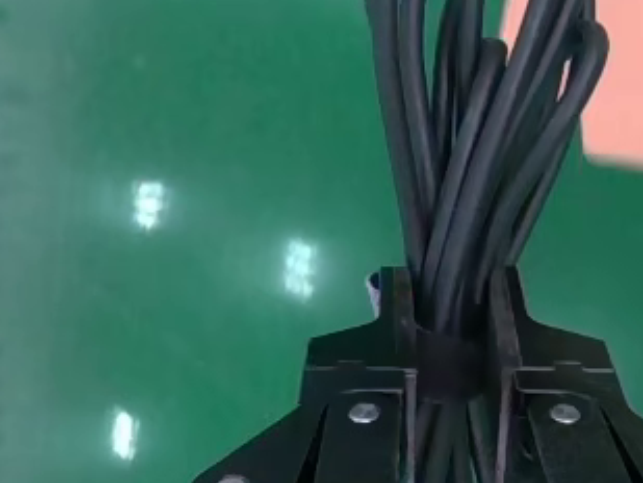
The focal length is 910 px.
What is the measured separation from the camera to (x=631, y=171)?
48.0cm

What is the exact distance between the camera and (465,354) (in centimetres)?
15.5

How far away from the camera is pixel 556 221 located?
1.707 ft

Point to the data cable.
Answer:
[481, 84]

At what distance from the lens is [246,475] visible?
110 mm

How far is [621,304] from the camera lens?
488mm
